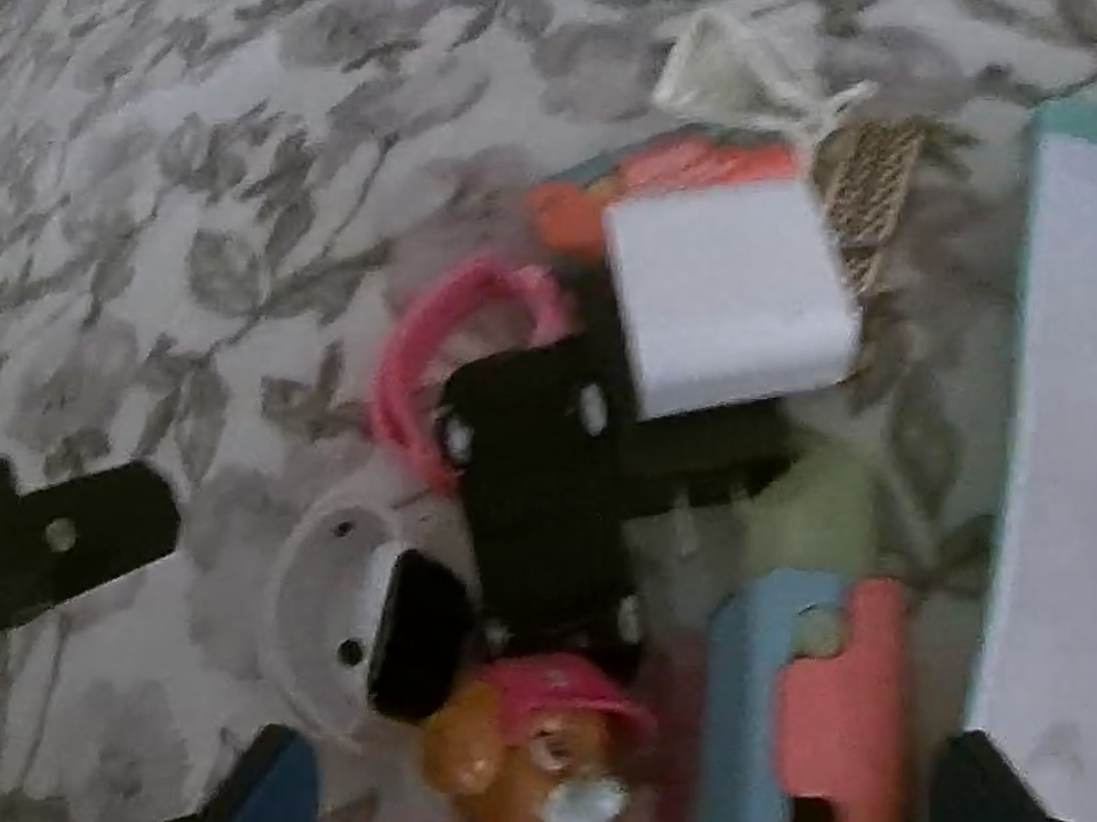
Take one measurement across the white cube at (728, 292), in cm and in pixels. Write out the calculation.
Real size ~ 4.2 cm
Endpoints: (621, 312), (841, 273)
Size in pixels = sqrt((841 - 621)**2 + (312 - 273)**2) = 223 px
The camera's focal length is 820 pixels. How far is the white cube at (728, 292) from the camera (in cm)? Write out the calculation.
Distance = focal length * real size / size in pixels = 820 * 4.2 / 223 = 15.4 cm
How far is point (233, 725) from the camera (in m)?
0.192
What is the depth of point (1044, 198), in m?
0.196
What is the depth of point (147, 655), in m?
0.206
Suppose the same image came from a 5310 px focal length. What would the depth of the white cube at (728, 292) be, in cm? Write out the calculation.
Distance = focal length * real size / size in pixels = 5310 * 4.2 / 223 = 100.0 cm
